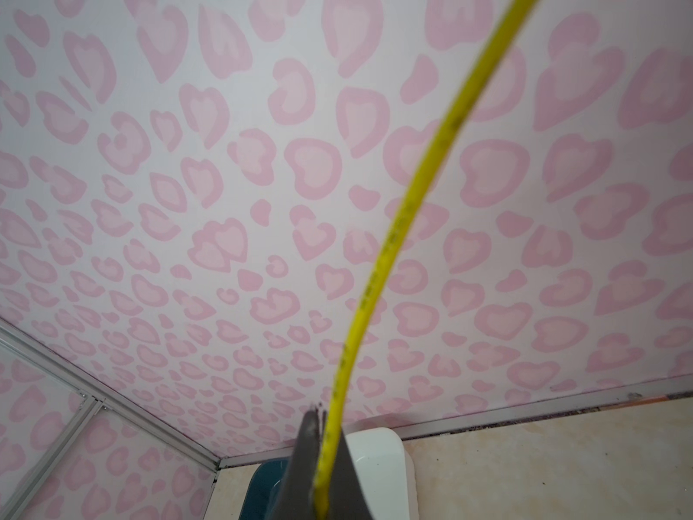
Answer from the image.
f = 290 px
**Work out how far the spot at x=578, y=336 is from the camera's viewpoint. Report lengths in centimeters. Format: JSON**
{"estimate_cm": 44.7}

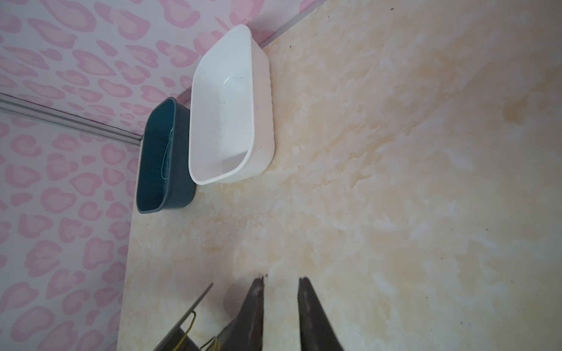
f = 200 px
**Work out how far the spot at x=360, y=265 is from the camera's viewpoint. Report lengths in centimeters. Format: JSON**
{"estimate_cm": 22.7}

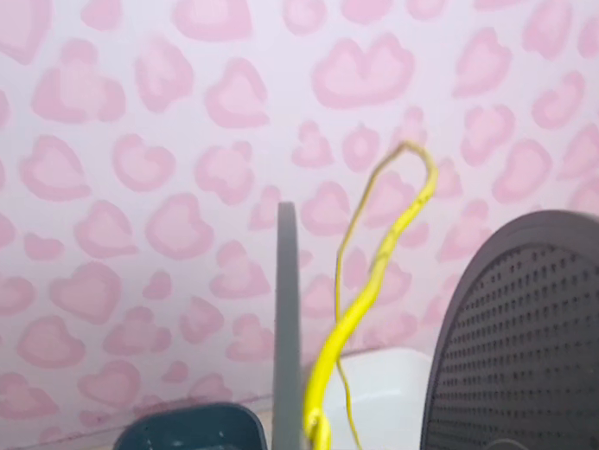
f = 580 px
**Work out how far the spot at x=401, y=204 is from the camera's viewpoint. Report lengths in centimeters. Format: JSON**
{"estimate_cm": 66.5}

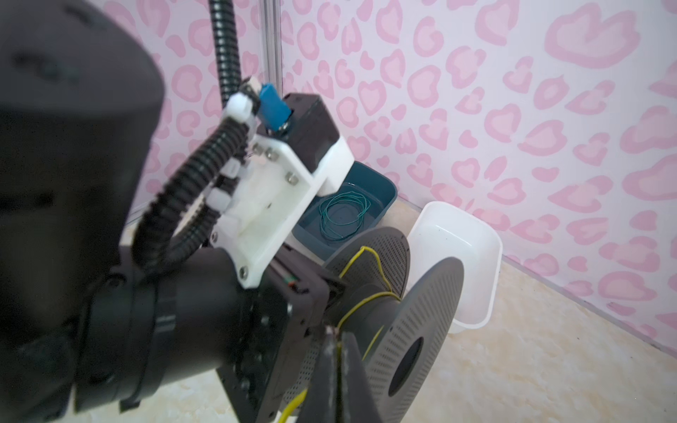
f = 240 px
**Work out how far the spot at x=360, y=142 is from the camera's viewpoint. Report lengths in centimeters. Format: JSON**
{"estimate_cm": 63.5}

